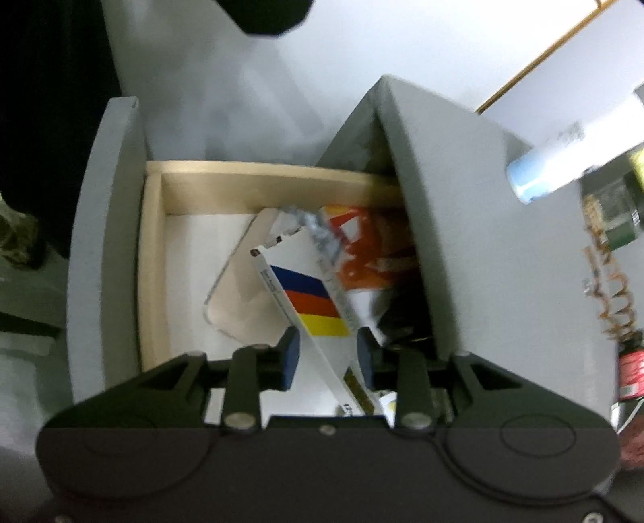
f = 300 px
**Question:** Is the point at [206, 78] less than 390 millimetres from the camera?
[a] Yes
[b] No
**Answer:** a

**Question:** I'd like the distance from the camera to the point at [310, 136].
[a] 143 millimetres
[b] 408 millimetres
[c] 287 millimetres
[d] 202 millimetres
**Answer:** b

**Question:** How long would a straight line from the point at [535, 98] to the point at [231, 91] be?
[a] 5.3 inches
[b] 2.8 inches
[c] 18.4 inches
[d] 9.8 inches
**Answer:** c

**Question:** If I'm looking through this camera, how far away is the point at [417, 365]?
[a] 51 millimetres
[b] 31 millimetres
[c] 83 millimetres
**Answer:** c

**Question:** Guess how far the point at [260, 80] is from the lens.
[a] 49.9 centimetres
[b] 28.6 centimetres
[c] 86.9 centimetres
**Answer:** b

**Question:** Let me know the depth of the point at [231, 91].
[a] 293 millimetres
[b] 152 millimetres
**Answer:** a

